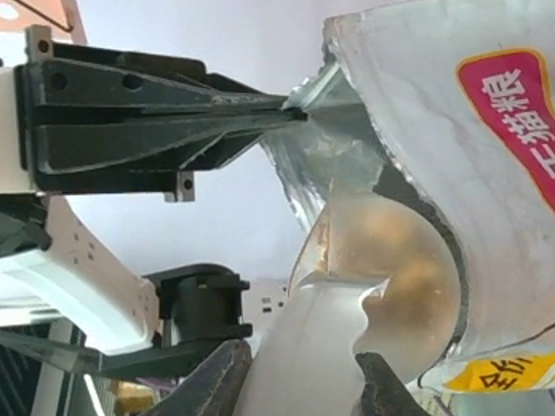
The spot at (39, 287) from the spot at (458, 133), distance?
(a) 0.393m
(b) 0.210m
(a) 0.393m

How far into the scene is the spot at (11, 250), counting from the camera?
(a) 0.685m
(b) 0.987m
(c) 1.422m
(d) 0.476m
(d) 0.476m

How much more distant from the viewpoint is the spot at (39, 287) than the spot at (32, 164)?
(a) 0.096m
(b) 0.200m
(b) 0.200m

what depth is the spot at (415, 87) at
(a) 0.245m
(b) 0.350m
(a) 0.245m

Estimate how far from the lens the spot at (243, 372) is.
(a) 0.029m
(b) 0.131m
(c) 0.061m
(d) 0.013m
(b) 0.131m

